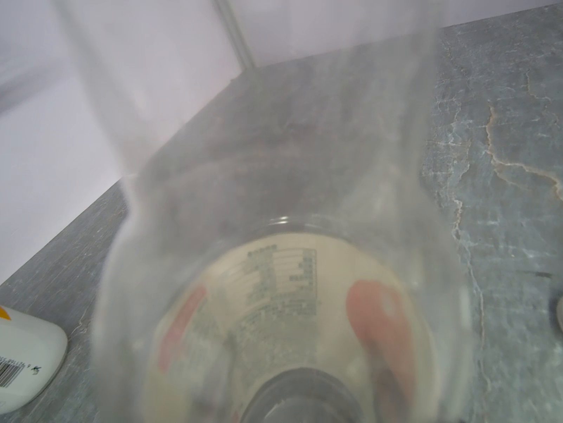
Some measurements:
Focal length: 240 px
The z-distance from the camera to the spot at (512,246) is 14 centimeters.
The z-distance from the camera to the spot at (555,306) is 12 centimeters.
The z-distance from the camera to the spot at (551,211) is 14 centimeters.
